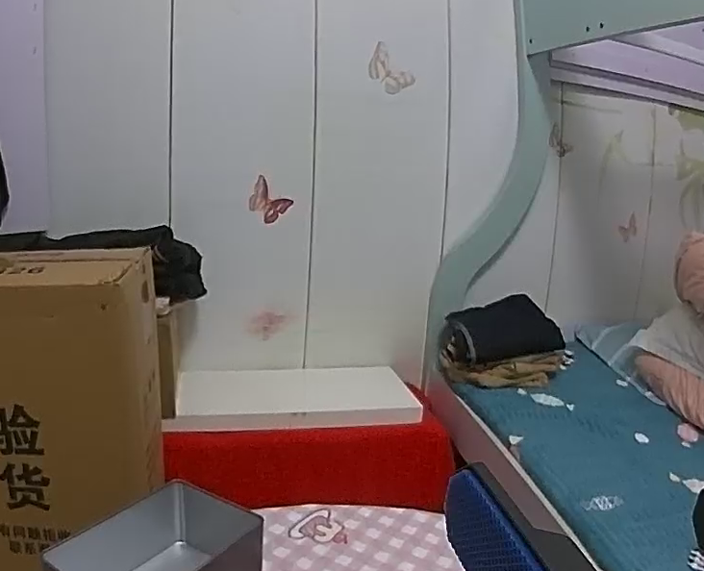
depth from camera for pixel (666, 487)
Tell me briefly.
Its depth is about 1100 millimetres.
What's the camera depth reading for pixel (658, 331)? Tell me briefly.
Pixel (658, 331) sits about 1599 millimetres away.
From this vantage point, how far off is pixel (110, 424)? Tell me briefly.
944 millimetres, roughly.
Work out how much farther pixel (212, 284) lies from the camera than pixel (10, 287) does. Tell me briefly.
Just about 816 millimetres.
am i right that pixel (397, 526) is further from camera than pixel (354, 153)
No
